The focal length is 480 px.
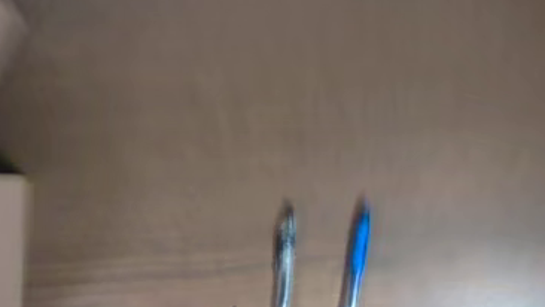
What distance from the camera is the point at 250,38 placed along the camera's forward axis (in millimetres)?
406

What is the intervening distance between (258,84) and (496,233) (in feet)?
0.763

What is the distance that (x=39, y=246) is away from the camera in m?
0.412

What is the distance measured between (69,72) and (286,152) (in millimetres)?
188

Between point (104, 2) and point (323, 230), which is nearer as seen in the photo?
point (323, 230)

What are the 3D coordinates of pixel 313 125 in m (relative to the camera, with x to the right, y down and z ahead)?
(0.035, -0.022, 0.397)

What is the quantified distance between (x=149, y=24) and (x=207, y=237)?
0.591 ft

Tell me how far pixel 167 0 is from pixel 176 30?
26mm

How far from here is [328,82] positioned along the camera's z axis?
1.306 feet

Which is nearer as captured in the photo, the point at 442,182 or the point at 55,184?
the point at 442,182

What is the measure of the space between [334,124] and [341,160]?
3.0 cm

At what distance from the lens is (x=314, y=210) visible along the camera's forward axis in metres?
0.393

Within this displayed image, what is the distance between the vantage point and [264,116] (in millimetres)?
401

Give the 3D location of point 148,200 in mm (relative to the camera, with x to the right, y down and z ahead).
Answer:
(-98, 38, 406)

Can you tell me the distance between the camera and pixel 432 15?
1.292ft

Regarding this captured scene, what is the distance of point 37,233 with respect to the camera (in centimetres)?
41.3

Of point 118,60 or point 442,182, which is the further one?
point 118,60

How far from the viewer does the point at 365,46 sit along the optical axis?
15.64 inches

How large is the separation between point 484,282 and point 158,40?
13.14 inches

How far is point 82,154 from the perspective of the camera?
1.354 feet

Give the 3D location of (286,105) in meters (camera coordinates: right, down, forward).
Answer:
(0.013, -0.039, 0.400)
